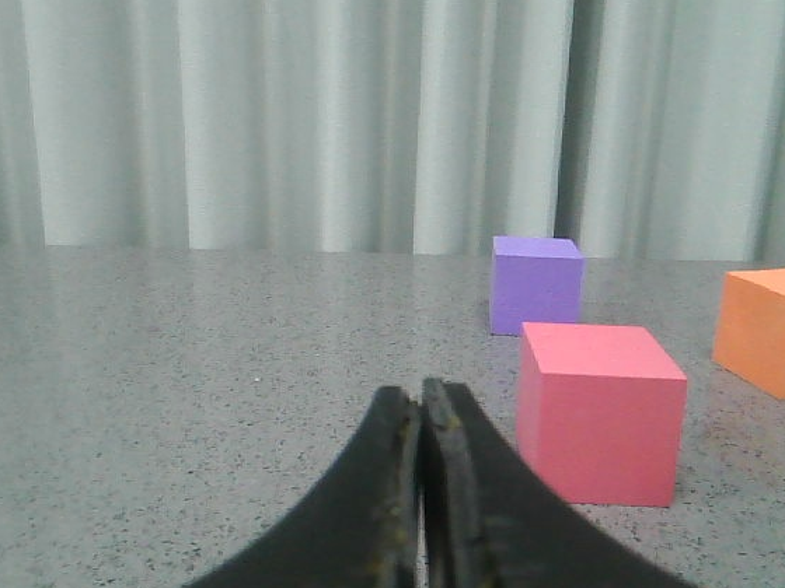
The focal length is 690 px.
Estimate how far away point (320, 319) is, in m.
0.514
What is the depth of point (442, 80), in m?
0.670
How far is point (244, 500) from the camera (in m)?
0.293
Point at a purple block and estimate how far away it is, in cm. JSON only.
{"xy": [537, 270], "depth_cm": 47.6}
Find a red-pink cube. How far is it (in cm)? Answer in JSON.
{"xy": [603, 389], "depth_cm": 28.3}
